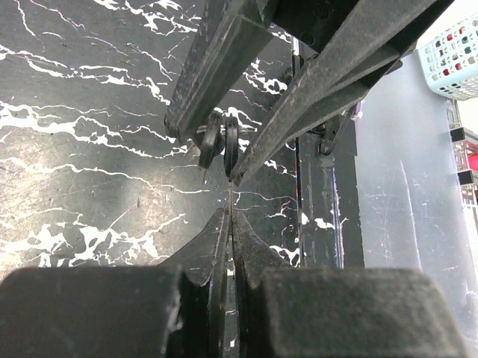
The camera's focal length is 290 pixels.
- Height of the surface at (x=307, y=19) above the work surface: 21.0 centimeters.
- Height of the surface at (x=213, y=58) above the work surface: 21.0 centimeters.
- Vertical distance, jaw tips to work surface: 15.2 centimeters.
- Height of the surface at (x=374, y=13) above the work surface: 24.6 centimeters.
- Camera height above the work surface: 28.1 centimeters.
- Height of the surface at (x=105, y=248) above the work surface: 0.0 centimeters.
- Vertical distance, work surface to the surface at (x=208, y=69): 20.8 centimeters.
